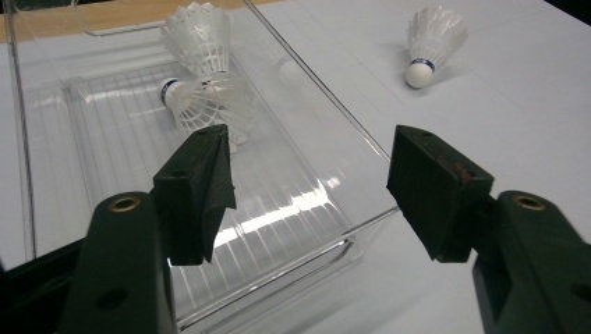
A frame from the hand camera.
Q1. Let me know the depth of pixel (116, 272). I need it in centimeters. Answer in JSON.
A1. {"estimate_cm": 5.5}

